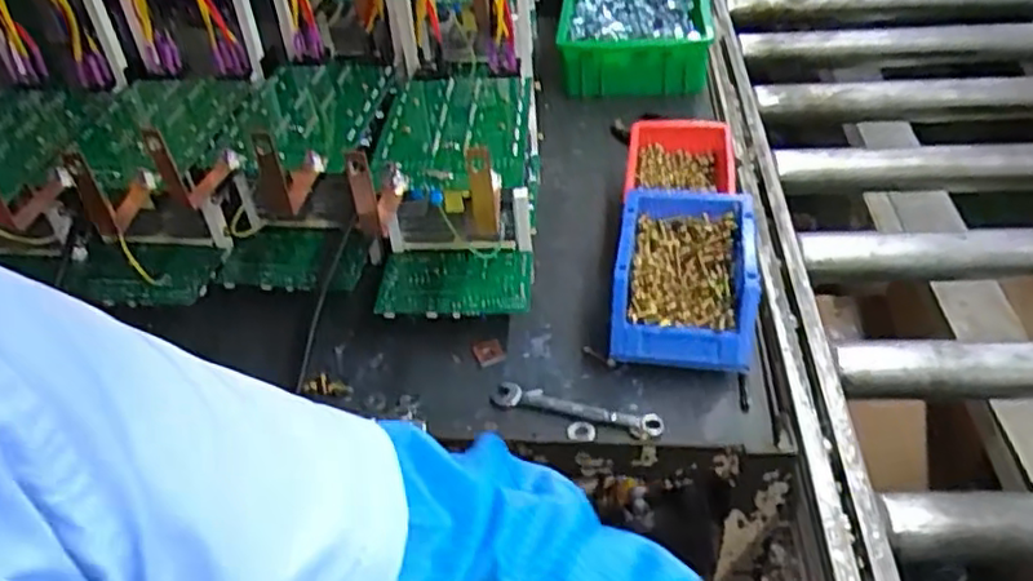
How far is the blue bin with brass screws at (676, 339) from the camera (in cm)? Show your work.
Opposite edges: (685, 190), (685, 368)
Real size parallel to the image plane ≈ 14.5 cm
Size in pixels = 368 − 190 = 178 px
Focal length ≈ 810 px
Distance = focal length × real size ÷ size in pixels = 810 × 14.5 ÷ 178 = 66.0 cm
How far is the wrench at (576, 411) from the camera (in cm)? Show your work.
Opposite edges: (492, 392), (664, 430)
Real size parallel to the image plane ≈ 13.2 cm
Size in pixels = √((664 − 492)² + (430 − 392)²) = 176 px
Distance = focal length × real size ÷ size in pixels = 810 × 13.2 ÷ 176 = 60.8 cm
